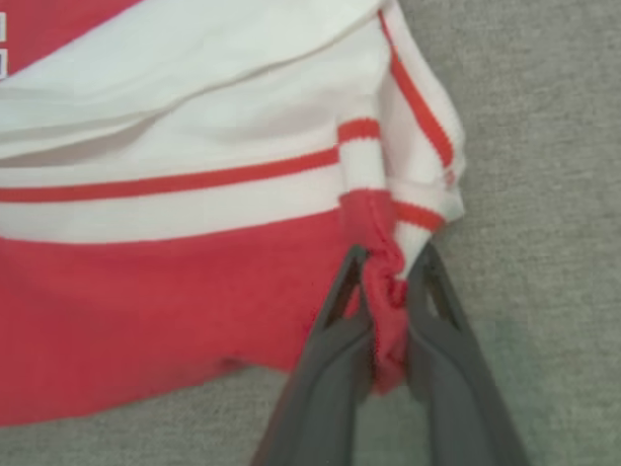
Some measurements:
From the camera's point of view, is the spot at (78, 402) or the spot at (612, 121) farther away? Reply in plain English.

Of the spot at (612, 121) and the spot at (78, 402), the one sitting further away is the spot at (78, 402).

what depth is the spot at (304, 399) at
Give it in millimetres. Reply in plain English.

Measured from the camera, the spot at (304, 399) is 69 millimetres away.

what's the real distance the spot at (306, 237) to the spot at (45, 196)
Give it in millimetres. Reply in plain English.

The distance from the spot at (306, 237) to the spot at (45, 196) is 65 millimetres.

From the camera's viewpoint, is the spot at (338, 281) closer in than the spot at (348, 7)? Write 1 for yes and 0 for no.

1

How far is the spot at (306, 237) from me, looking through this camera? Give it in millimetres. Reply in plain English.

In camera coordinates, the spot at (306, 237) has a depth of 112 millimetres.

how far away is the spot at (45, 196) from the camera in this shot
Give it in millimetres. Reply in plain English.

In camera coordinates, the spot at (45, 196) has a depth of 129 millimetres.

